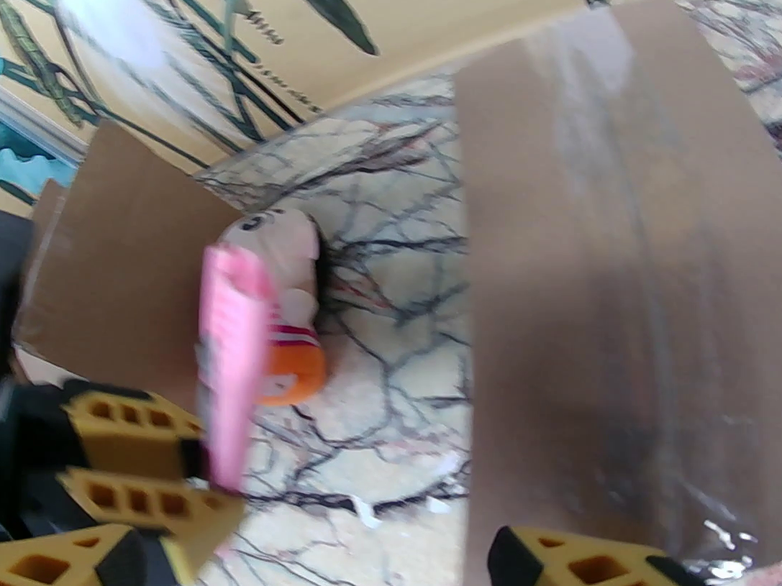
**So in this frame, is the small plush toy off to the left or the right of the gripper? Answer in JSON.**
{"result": "left"}

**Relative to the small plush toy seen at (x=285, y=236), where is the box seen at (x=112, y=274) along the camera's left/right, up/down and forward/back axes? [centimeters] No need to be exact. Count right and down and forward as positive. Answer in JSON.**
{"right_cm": -14, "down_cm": 3, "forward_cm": -3}

